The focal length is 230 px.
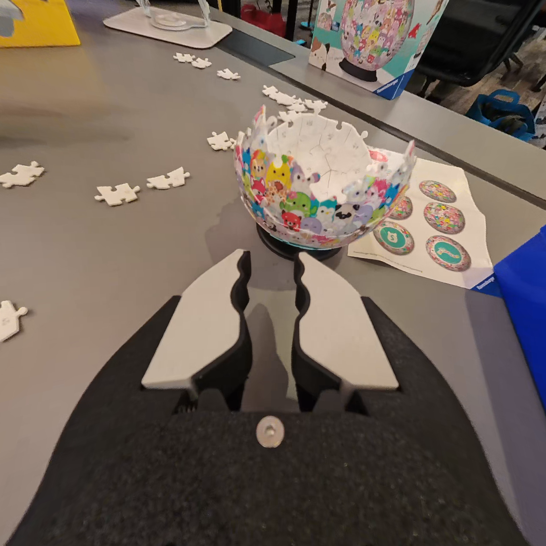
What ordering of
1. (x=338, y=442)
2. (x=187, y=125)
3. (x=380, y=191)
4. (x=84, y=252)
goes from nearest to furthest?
1. (x=338, y=442)
2. (x=380, y=191)
3. (x=84, y=252)
4. (x=187, y=125)

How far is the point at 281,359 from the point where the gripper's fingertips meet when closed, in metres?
0.077

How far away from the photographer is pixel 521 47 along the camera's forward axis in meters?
3.300

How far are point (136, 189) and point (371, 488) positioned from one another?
0.279 m

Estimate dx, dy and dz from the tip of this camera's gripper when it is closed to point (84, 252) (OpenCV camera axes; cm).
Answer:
(-15.9, -0.7, 5.1)

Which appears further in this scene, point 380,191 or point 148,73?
point 148,73

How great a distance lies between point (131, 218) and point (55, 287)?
0.269 ft

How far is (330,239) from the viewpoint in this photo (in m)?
0.154

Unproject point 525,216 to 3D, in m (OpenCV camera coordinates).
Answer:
(0.309, -0.069, 0.280)

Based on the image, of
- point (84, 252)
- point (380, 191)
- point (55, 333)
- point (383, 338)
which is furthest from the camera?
point (84, 252)

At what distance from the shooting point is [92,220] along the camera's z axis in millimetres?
212

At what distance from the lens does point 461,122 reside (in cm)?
40.1

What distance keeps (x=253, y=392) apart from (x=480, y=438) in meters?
0.154

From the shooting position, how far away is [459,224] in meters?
0.258

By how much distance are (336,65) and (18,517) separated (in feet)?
2.167

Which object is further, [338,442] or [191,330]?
[191,330]

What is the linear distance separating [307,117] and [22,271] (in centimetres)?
26.7

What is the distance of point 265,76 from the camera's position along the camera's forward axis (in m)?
0.416

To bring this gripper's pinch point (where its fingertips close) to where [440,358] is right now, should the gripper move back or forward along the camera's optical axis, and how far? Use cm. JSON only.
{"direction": "forward", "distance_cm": 3.5}

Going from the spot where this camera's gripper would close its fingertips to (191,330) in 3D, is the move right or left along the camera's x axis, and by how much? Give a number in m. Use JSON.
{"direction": "left", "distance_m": 0.027}

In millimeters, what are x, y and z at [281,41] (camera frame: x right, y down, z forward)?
(19, -530, 524)

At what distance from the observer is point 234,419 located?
5.1cm

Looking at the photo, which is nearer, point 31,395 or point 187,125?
point 31,395

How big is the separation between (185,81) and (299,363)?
48.1 cm

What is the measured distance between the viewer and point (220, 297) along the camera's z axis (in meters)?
0.091

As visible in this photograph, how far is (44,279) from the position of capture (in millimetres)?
178

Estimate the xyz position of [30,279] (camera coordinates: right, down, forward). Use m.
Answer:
(-0.187, 0.005, 0.177)
